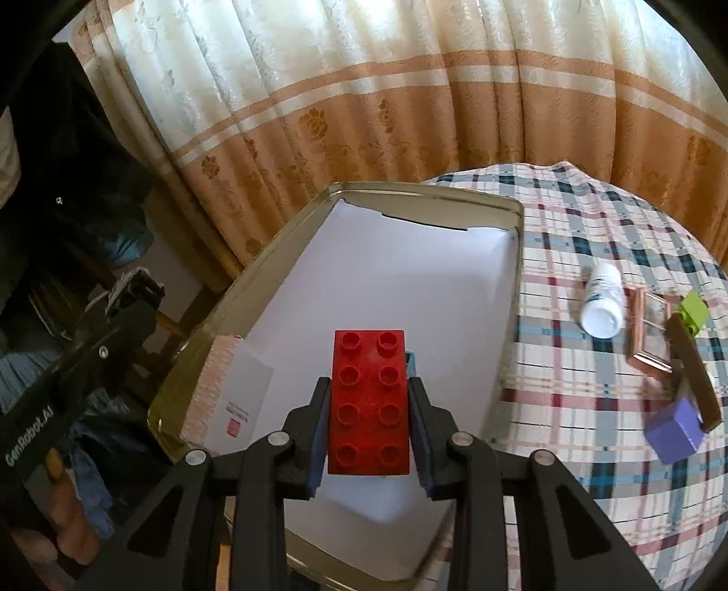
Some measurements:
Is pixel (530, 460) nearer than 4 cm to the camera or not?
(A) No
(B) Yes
(A) No

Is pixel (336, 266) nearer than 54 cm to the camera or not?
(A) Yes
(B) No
(A) Yes

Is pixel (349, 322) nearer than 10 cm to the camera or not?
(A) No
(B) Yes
(A) No

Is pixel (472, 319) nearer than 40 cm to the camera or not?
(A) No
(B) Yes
(B) Yes

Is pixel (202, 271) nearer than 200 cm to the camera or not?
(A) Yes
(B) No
(A) Yes

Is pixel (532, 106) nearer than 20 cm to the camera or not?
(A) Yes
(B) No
(B) No

